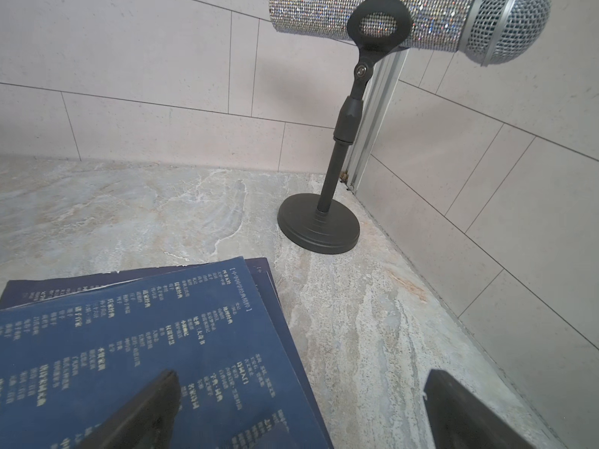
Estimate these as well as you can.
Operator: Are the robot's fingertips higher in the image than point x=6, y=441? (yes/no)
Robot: Yes.
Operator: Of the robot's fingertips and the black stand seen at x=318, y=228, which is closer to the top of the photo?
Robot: The black stand seen at x=318, y=228 is nearer the top of the photo than the robot's fingertips.
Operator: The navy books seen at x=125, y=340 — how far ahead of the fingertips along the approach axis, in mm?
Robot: Estimated 47 millimetres.
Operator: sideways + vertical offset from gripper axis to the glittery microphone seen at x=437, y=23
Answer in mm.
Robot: It's 98 millimetres to the right and 133 millimetres up.
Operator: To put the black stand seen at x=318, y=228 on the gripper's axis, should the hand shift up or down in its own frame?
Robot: In gripper coordinates, pointing straight at the black stand seen at x=318, y=228 requires the gripper to move down.
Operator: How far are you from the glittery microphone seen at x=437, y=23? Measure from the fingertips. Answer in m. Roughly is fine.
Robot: Estimated at 0.24 metres.
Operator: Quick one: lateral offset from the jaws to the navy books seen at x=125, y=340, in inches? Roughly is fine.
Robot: Looks like 4 inches to the left.
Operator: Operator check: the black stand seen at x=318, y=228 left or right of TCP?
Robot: I'd say right.
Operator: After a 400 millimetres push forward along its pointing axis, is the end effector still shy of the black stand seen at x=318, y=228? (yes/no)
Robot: No.
